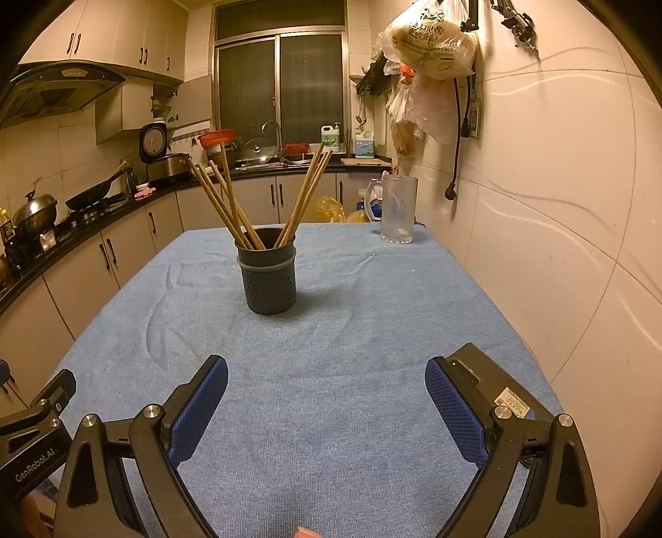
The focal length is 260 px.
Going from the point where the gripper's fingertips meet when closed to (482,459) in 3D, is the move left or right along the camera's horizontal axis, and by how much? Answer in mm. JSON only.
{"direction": "right", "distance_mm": 46}

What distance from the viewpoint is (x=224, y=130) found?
1.522 metres

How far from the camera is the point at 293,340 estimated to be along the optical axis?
0.308 m

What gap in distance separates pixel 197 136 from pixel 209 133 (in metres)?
0.296

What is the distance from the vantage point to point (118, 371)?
0.235 meters

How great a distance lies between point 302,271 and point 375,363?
9.26 inches

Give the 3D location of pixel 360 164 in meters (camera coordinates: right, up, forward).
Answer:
(0.206, 0.725, 1.385)

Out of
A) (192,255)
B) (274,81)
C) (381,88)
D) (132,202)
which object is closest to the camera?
(192,255)

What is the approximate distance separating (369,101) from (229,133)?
1.089 meters

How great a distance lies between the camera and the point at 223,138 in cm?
155.3

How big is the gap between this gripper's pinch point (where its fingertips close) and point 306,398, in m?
0.131

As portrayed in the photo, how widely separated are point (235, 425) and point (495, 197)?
67.4 cm

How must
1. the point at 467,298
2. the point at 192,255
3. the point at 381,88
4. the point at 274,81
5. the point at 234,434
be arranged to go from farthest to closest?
the point at 274,81, the point at 381,88, the point at 192,255, the point at 467,298, the point at 234,434

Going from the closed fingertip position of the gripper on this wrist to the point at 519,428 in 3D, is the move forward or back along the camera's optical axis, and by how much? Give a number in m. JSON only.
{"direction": "back", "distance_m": 0.077}

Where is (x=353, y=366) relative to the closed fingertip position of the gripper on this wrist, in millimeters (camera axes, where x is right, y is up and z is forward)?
(29, -52, 143)

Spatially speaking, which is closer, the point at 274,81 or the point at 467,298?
the point at 467,298

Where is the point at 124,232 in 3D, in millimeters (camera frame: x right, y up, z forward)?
(-1027, 274, 970)

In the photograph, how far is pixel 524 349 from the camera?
265 mm

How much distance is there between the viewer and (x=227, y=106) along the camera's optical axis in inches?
64.54

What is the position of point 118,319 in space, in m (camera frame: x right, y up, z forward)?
(-0.355, -0.057, 0.323)

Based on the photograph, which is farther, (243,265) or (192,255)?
(192,255)

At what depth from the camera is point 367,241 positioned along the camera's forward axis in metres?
0.569

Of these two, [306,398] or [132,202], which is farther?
[132,202]

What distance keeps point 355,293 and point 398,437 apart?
0.782ft

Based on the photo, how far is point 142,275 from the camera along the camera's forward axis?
45.3 centimetres

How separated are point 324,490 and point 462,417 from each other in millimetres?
149

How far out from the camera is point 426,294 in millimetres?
388
